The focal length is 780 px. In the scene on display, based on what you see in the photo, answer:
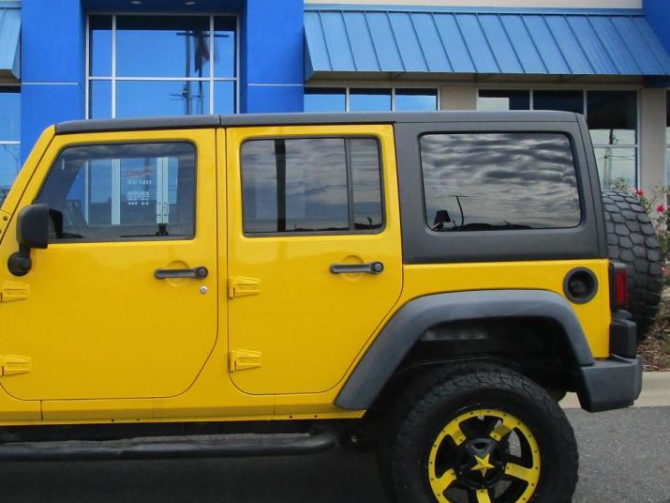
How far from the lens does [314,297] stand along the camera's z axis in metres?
3.49

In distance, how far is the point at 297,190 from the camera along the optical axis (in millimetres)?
3556

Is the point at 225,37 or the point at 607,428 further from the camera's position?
the point at 225,37

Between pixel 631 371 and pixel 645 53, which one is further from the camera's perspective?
pixel 645 53

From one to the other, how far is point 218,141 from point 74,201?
0.71m

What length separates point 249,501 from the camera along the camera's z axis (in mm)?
4227

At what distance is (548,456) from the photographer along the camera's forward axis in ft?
12.0

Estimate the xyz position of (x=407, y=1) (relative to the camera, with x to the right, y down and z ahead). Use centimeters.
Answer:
(136, -486, 1538)

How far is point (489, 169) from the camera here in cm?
374

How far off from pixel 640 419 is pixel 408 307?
3448 millimetres

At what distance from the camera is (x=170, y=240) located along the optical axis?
3378 millimetres

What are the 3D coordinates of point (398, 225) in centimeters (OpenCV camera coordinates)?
(27, -12, 358)

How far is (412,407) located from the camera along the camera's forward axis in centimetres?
356

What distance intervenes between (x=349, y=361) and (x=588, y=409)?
1.13 m

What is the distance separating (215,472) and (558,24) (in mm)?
13342

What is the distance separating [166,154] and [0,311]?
1.02 meters

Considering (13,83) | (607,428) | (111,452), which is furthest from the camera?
(13,83)

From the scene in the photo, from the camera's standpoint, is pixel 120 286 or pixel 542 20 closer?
pixel 120 286

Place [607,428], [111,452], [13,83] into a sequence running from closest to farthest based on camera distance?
[111,452], [607,428], [13,83]

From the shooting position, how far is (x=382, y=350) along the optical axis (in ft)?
11.5

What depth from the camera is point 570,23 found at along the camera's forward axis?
1578 centimetres

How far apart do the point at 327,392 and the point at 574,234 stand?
4.36ft

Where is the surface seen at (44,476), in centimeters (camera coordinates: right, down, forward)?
(-172, 134, 445)
